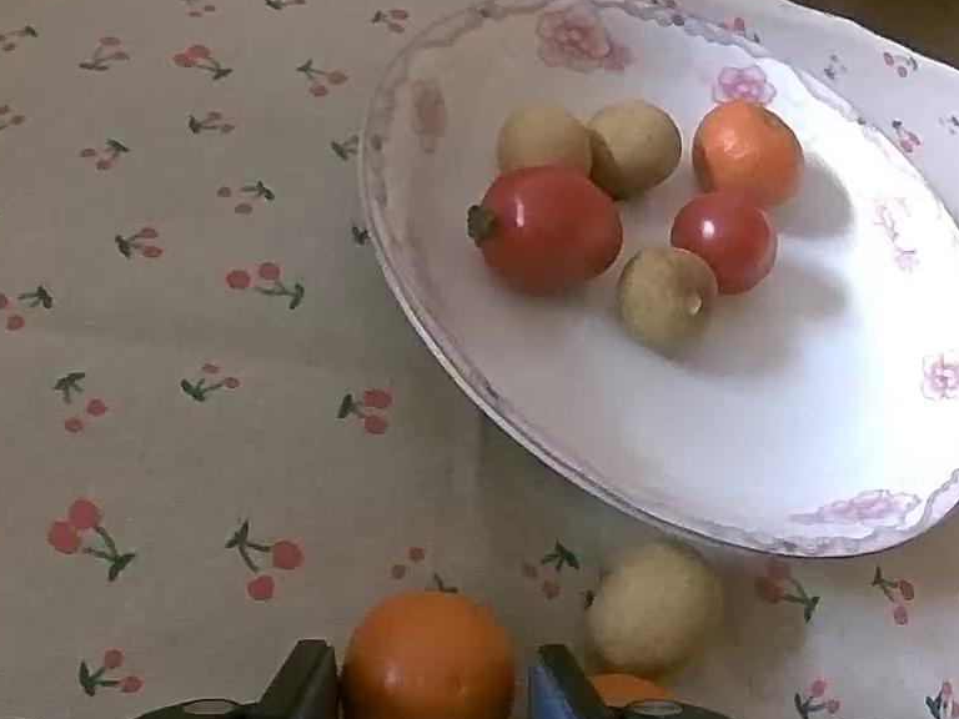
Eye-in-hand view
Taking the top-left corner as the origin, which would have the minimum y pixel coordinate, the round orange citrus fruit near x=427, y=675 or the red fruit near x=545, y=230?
the red fruit
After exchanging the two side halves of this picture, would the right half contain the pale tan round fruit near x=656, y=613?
no
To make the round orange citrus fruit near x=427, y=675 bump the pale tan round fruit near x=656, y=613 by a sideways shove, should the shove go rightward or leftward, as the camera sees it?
rightward
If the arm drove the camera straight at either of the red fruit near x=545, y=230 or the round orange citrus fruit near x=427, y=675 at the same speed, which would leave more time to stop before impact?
the red fruit
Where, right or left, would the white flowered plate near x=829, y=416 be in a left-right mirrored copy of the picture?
left
